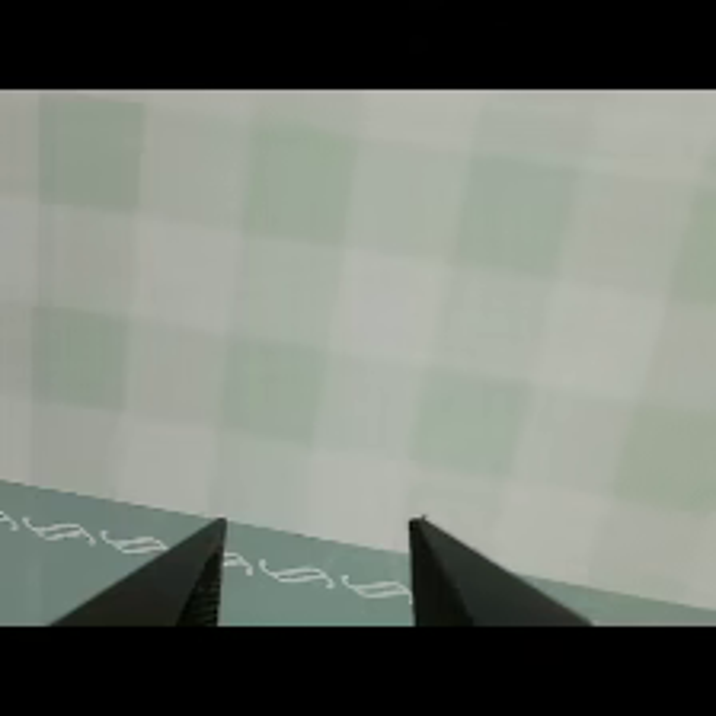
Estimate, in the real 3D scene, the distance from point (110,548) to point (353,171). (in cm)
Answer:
~19 centimeters
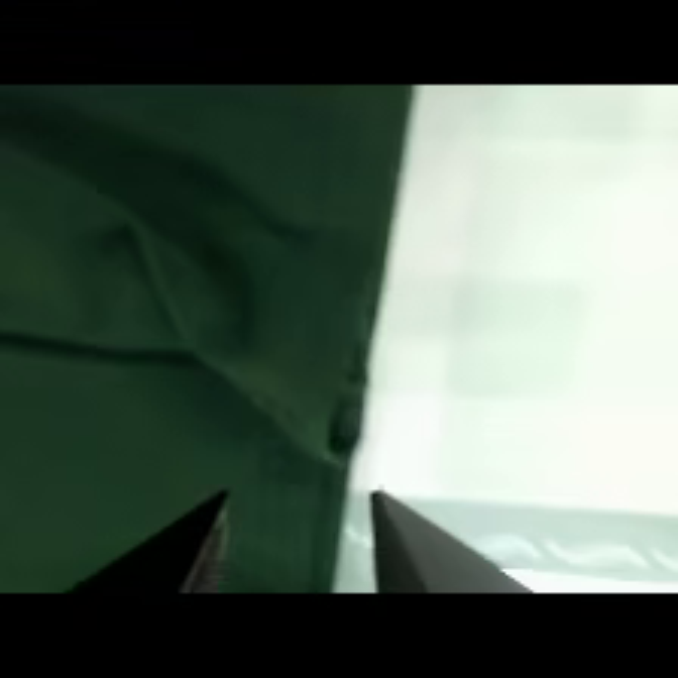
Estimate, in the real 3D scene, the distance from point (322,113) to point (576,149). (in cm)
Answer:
~7 centimeters
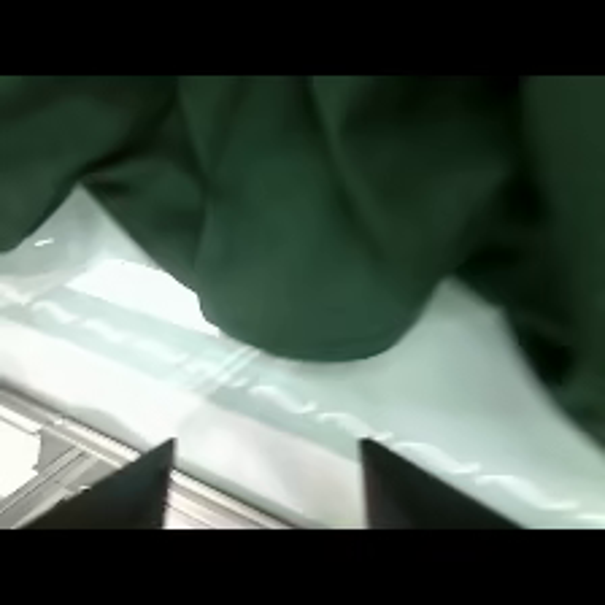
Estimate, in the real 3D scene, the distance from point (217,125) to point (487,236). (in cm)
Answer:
~10 centimeters
